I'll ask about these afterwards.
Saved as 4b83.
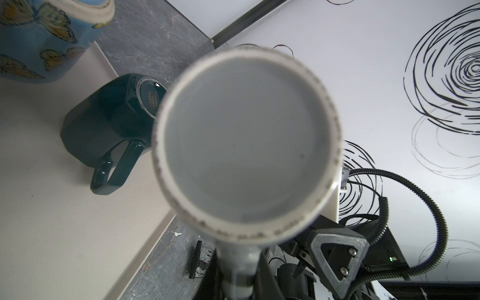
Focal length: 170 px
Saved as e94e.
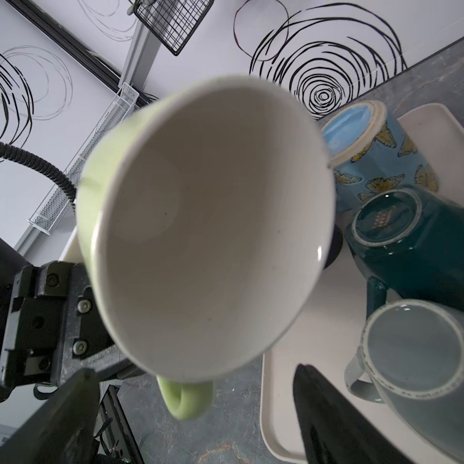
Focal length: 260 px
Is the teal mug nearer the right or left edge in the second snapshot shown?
right
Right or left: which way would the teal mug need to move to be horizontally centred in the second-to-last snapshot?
right
